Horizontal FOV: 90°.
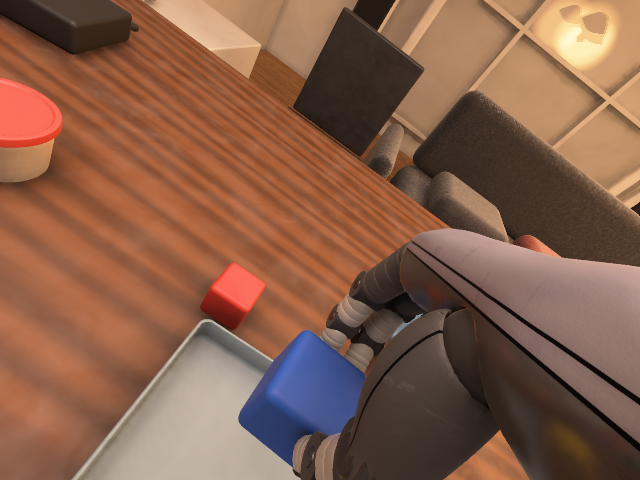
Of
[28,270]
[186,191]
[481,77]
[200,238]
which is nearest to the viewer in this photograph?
[28,270]

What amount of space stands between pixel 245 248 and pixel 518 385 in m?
0.381

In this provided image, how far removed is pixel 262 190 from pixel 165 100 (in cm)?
22.7

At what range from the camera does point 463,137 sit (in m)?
2.107

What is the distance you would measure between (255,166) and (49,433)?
0.422m

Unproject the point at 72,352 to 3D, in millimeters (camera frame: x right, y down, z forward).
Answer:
(-193, 88, 248)

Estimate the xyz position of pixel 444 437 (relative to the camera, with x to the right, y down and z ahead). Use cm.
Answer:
(2.7, 4.3, 6.9)

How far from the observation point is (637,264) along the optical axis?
2.211 metres

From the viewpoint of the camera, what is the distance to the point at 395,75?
1304 mm

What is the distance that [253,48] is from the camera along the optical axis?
187.7cm

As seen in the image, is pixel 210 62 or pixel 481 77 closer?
pixel 210 62

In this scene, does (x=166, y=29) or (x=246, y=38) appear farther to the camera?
(x=246, y=38)

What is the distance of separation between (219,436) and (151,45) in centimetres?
70.2

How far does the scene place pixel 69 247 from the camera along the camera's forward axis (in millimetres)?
298

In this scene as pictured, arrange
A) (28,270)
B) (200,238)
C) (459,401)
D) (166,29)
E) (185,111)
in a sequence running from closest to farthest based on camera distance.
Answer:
(459,401) → (28,270) → (200,238) → (185,111) → (166,29)

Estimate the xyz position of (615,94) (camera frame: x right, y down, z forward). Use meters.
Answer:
(2.458, -1.210, 2.648)

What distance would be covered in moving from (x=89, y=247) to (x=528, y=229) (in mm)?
2642

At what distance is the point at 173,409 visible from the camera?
25.5cm

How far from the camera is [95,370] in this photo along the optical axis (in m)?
0.248

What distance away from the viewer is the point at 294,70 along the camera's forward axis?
11.142 ft

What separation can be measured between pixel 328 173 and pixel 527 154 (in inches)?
77.12

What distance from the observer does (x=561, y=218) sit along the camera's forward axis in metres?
2.197
